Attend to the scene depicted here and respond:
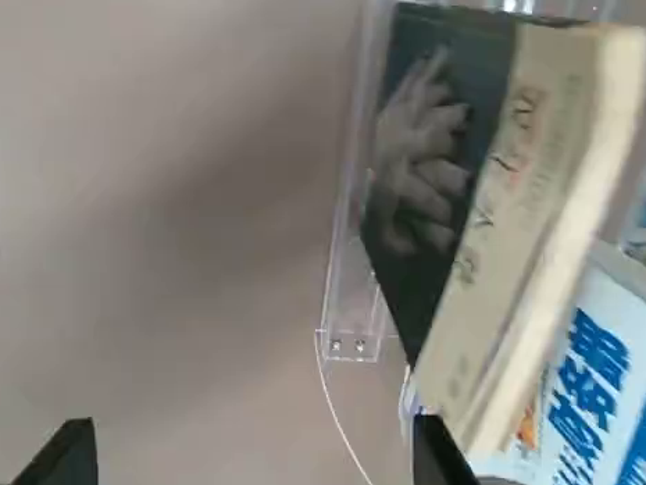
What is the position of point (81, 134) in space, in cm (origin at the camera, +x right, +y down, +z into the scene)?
(-16.9, -7.6, 36.4)

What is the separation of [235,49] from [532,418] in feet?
0.894

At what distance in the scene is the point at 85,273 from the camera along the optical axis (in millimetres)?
413

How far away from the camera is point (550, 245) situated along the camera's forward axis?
17.8cm

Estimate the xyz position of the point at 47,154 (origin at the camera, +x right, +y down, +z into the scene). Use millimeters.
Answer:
(-196, -62, 370)

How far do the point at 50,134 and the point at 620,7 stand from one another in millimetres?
386

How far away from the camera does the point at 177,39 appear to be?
340 millimetres

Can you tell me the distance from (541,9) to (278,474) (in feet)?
1.473

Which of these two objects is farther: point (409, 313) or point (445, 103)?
point (409, 313)

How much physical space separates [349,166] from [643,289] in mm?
221

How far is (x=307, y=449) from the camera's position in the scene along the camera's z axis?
507mm

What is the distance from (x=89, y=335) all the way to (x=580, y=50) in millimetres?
410

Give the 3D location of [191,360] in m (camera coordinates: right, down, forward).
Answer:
(-0.113, 0.101, 0.455)

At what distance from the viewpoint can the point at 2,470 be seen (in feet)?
1.659

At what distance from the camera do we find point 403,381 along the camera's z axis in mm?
473

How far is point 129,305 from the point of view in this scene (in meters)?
0.428

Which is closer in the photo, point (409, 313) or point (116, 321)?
point (409, 313)

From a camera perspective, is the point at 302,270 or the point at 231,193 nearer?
the point at 231,193

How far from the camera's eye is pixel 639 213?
0.224m

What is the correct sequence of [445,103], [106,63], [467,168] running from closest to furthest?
[467,168] < [445,103] < [106,63]

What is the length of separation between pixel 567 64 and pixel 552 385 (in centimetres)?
13.4

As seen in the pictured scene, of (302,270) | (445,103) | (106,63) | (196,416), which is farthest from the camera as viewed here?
(196,416)

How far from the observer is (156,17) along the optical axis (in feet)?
1.095
